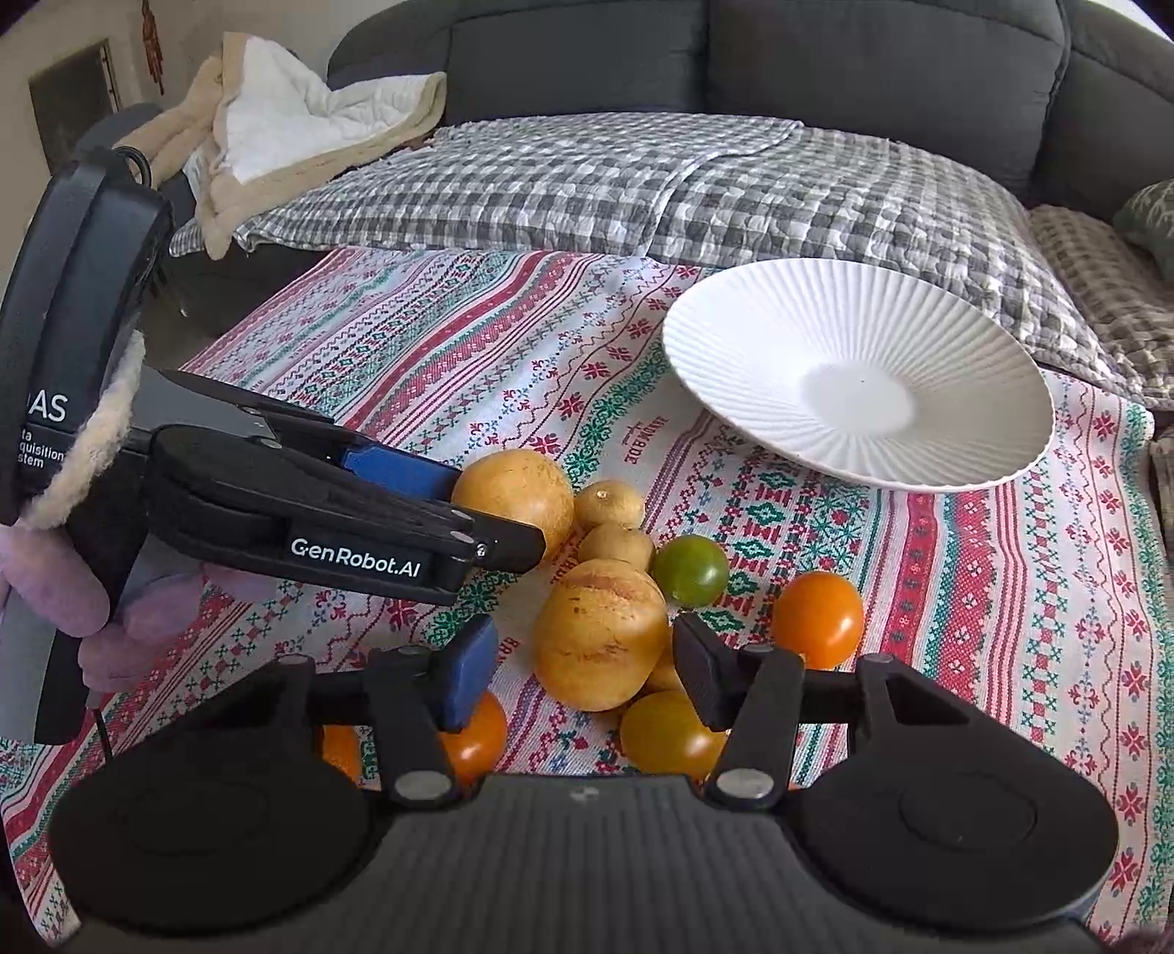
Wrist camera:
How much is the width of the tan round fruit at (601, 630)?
3.7 cm
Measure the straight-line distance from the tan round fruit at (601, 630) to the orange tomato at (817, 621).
7.2 cm
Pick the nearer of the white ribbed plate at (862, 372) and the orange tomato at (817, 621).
the orange tomato
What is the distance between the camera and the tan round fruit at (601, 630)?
15.2 cm
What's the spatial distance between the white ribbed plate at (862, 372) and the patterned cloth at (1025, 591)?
15.7 cm
